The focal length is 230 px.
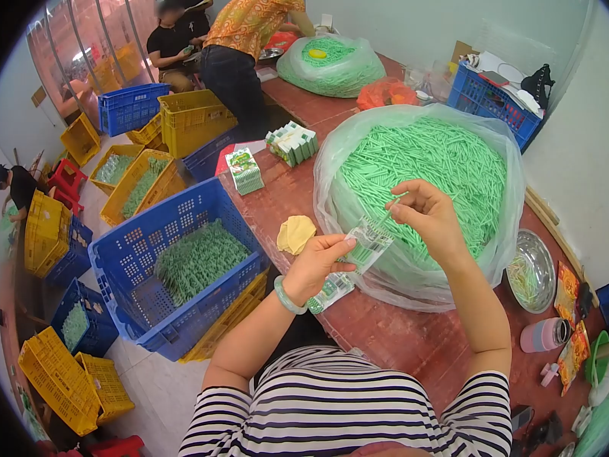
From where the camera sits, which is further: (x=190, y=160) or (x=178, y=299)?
(x=190, y=160)

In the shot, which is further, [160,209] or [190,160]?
[190,160]

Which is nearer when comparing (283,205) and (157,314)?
(283,205)

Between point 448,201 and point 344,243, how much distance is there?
0.552 ft

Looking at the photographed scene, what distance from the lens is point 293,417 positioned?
0.672 feet

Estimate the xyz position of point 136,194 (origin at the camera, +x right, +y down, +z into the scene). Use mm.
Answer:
(-1212, -239, 1344)

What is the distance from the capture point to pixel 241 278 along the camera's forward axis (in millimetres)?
683

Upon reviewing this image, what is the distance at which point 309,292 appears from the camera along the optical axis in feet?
1.147

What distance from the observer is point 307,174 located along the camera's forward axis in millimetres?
649

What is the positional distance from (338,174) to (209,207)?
2.060 ft

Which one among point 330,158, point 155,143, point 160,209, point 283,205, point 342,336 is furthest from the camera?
point 155,143

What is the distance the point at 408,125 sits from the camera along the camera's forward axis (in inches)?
21.89

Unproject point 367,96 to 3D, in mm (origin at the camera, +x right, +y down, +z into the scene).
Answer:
(230, -504, 765)

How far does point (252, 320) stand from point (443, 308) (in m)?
0.389

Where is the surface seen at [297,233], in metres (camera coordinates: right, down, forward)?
(-0.016, 0.011, 0.549)

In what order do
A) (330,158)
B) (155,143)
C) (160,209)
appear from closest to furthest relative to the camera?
(330,158) → (160,209) → (155,143)

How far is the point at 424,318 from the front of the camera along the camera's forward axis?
0.443 metres

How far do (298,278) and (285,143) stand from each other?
0.416 m

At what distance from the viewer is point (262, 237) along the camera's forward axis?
0.562 m

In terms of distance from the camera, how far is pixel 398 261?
0.412 meters

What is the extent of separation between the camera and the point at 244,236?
917 mm

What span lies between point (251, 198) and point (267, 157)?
0.495ft

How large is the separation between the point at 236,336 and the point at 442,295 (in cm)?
42.7
